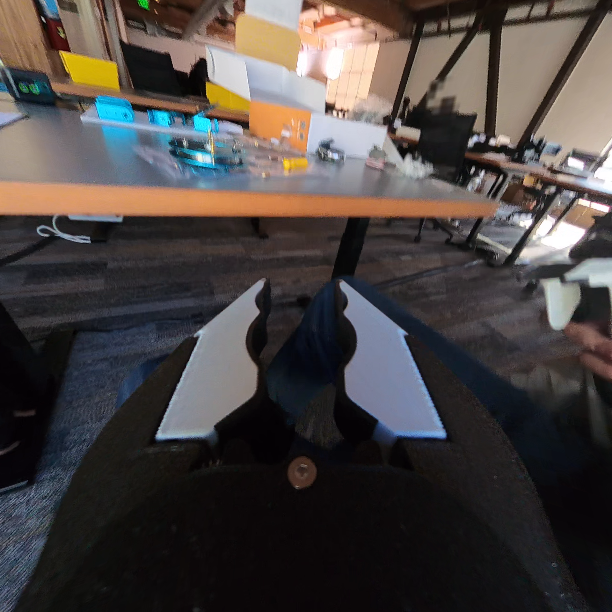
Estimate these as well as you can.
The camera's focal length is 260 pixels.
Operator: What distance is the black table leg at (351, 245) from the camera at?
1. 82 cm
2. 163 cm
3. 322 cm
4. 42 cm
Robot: 1. 82 cm
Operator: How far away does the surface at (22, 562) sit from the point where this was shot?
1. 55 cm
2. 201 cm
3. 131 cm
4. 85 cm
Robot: 1. 55 cm
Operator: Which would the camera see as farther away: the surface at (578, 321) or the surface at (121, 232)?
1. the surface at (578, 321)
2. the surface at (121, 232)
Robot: 2. the surface at (121, 232)
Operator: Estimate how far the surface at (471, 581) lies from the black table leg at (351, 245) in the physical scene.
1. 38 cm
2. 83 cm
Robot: 2. 83 cm
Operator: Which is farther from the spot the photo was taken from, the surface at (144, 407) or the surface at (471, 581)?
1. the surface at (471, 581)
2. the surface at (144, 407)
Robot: 2. the surface at (144, 407)
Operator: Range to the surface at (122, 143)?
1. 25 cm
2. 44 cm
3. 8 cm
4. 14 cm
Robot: 2. 44 cm
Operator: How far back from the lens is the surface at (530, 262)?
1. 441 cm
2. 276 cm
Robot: 2. 276 cm
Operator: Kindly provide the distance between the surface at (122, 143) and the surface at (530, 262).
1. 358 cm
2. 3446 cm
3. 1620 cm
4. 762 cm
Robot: 1. 358 cm
